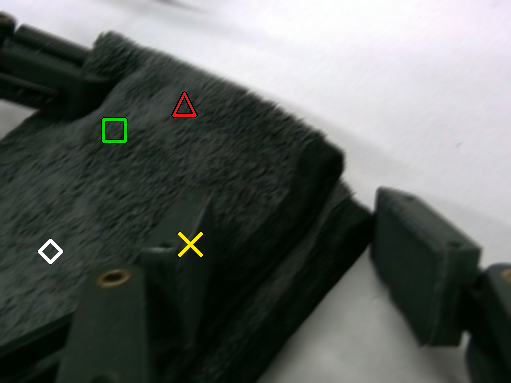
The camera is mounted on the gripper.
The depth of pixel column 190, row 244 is 7 cm.
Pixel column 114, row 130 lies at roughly 13 cm from the camera.
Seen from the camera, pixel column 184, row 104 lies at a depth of 12 cm.
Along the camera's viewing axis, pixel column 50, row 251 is 10 cm out.
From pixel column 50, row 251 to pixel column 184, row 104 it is 6 cm.
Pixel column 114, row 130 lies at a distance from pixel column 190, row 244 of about 8 cm.
